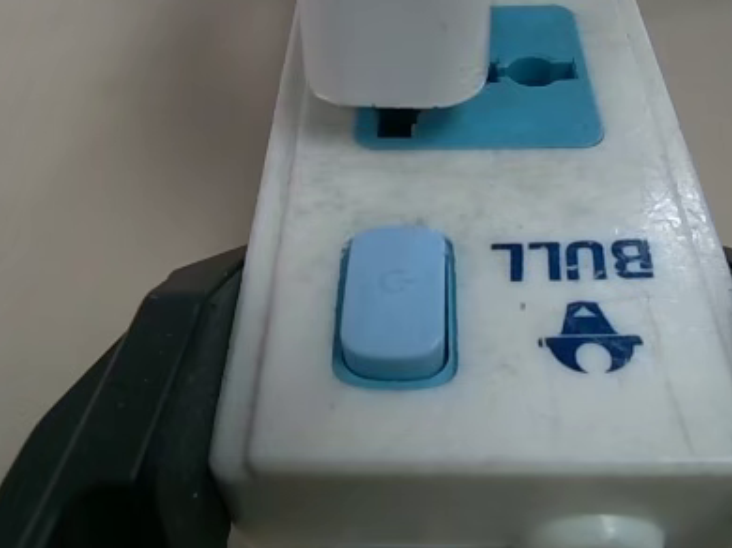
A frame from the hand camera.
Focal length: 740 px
Would the spot at pixel x=485, y=226 be more than 4 cm from the camera in this shot? Yes or no?
Yes.

From the spot at pixel x=183, y=333, how far is the spot at pixel x=89, y=149? In cm, please.
Around 8.5 cm.

Which object has the greater depth, the spot at pixel x=393, y=60 or the spot at pixel x=111, y=276?
The spot at pixel x=111, y=276.

Estimate the true distance between the spot at pixel x=111, y=276 and the spot at pixel x=712, y=383. In cm, please.
Around 9.3 cm.

